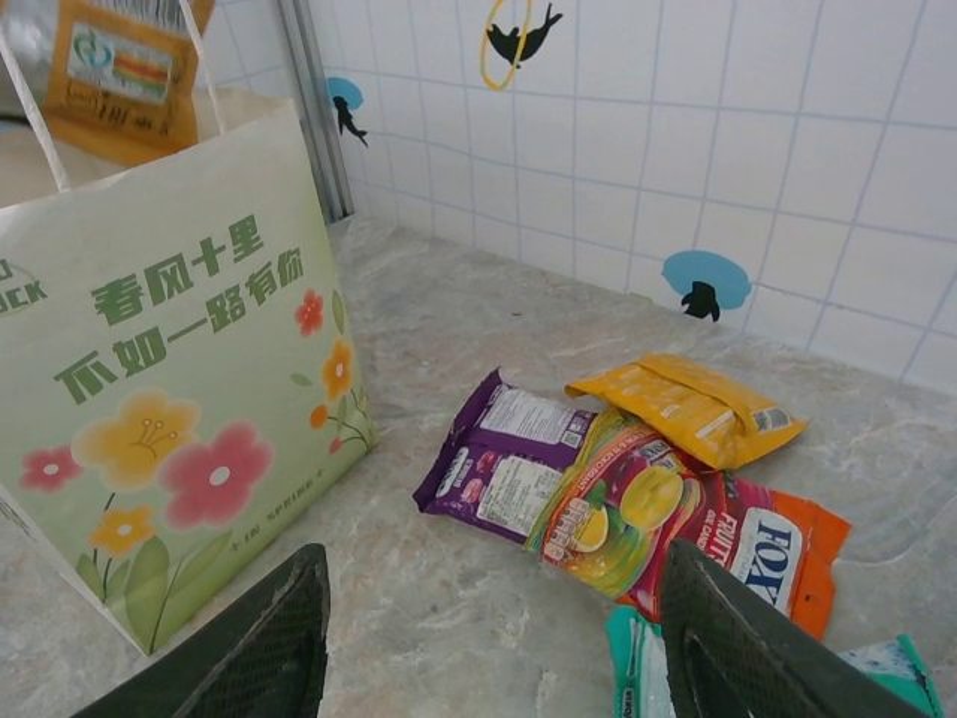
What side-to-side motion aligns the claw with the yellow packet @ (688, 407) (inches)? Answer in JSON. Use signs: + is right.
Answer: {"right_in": 5.3}
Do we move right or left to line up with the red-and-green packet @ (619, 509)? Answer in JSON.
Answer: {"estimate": "right"}
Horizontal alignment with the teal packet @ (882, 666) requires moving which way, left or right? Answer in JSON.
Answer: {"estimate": "right"}
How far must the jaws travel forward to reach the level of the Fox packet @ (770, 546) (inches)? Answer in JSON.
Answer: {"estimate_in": 7.7}
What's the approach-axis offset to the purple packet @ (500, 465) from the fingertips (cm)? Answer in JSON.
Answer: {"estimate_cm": 26.2}
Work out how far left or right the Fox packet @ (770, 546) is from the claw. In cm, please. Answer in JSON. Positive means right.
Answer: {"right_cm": 16.7}
